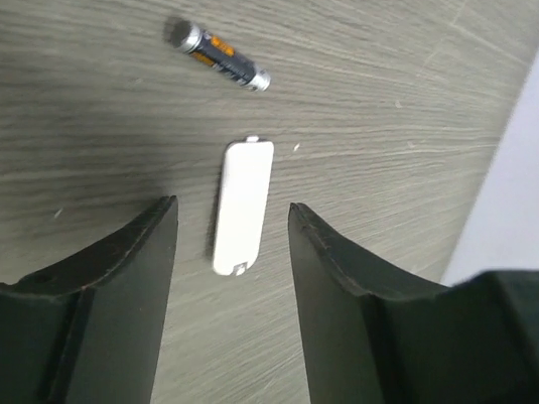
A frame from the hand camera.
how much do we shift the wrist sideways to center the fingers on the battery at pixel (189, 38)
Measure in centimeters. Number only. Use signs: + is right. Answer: -1.3
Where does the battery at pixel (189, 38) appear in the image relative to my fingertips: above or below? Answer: above
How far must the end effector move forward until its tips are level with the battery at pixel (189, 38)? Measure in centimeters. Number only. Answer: 2.5
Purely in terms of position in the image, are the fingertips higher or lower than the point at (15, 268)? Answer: higher
